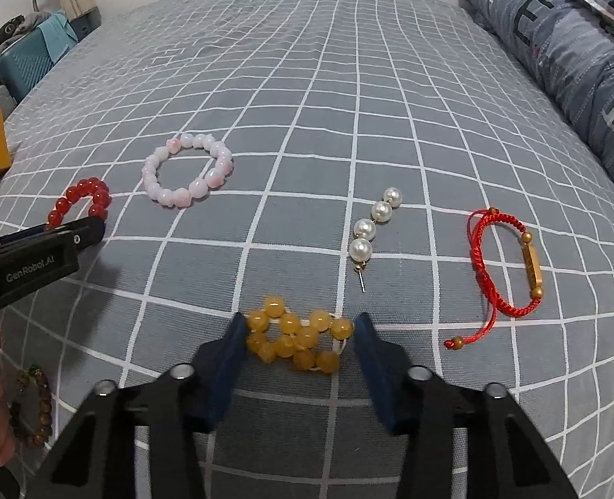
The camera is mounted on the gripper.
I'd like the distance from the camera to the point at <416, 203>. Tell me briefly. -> The point at <416, 203> sits 0.16 m from the camera.
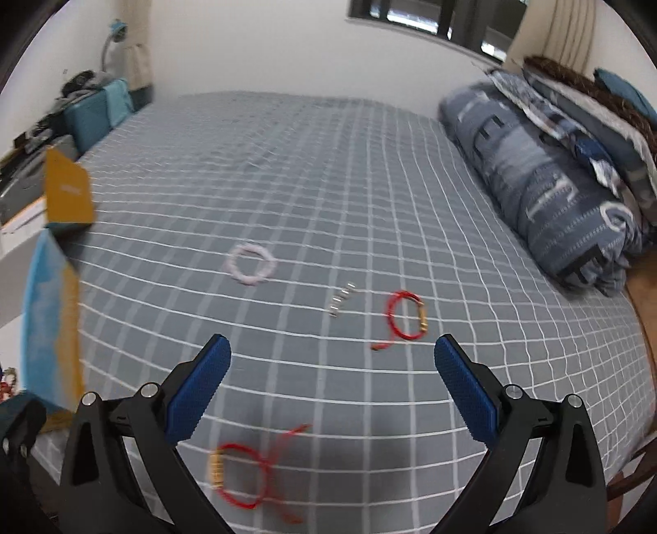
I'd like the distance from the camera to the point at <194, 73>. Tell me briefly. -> The point at <194, 73> sits 0.78 m from the camera.
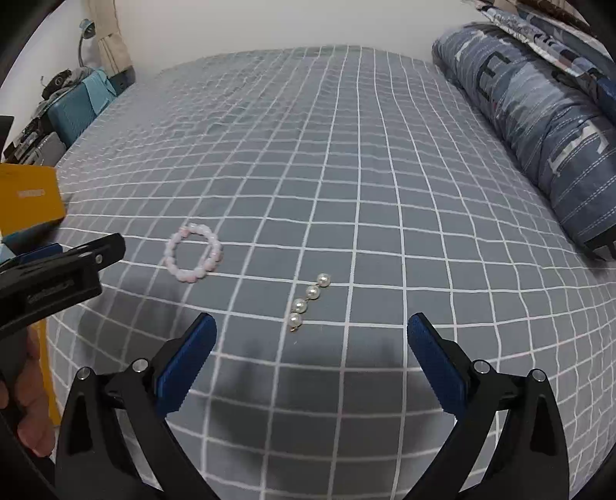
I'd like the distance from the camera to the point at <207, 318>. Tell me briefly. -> The point at <207, 318> sits 0.10 m from the camera.
